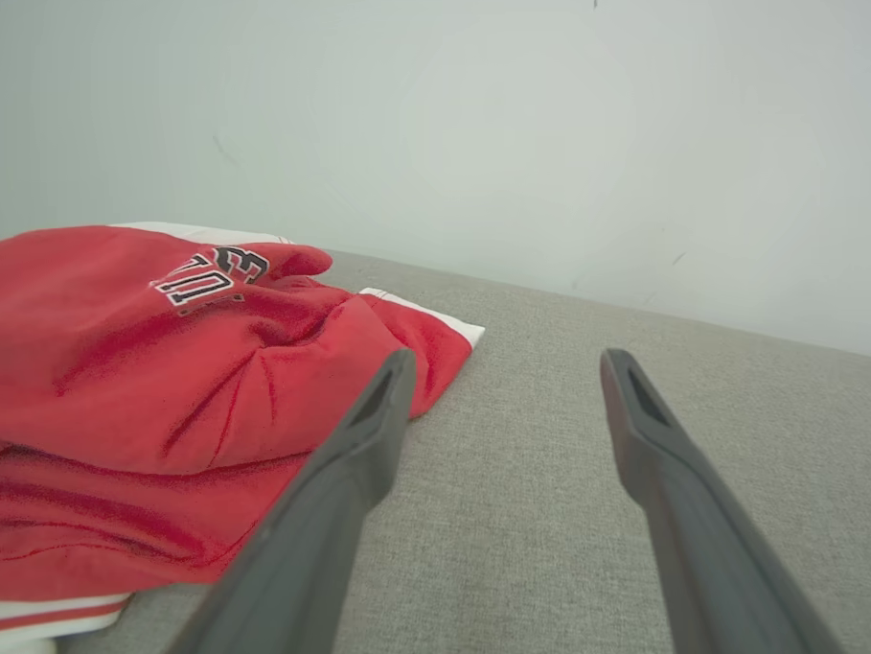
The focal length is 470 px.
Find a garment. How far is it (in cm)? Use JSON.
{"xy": [131, 364], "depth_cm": 15.8}
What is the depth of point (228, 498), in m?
0.177
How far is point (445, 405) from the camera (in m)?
0.272
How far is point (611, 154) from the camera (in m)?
0.528
